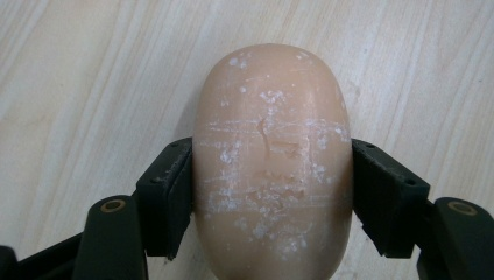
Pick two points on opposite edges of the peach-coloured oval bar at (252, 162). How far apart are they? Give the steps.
Real size ~ 5.1 cm
Edges: (193, 162), (351, 162)
Size in the image = 351 - 193 = 158 px
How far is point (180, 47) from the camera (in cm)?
12.3
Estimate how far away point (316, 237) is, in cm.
7.3
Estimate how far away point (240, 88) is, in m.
0.079
